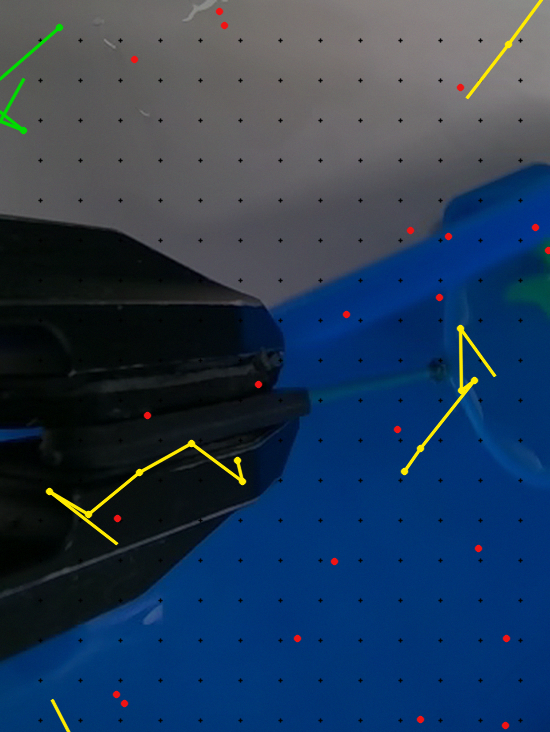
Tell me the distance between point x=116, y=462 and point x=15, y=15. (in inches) The 3D distance between point x=116, y=462 and point x=15, y=15 comes to 5.7 in.
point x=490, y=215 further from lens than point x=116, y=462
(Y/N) Y
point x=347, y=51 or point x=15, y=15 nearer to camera Of point x=347, y=51 and point x=15, y=15, nearest the camera position is point x=15, y=15.
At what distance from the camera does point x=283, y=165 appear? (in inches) By my estimate, point x=283, y=165 is 7.1 in from the camera.
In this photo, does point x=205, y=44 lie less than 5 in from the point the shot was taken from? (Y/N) N
